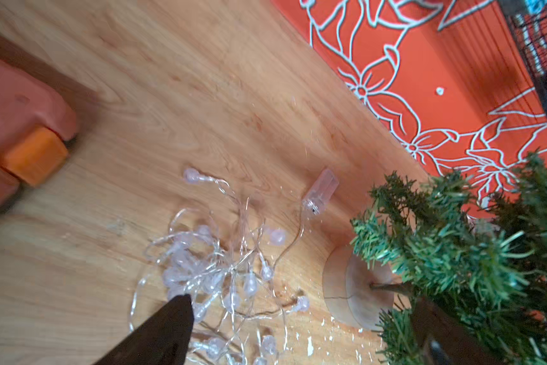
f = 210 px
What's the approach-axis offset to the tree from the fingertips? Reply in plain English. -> 4.1 centimeters in the pointing direction.
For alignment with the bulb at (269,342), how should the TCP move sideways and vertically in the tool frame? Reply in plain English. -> Roughly 4.1 centimeters left and 18.1 centimeters down.
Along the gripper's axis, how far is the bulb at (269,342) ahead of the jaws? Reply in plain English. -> 8.5 centimeters more.
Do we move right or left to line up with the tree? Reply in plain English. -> I'm going with right.
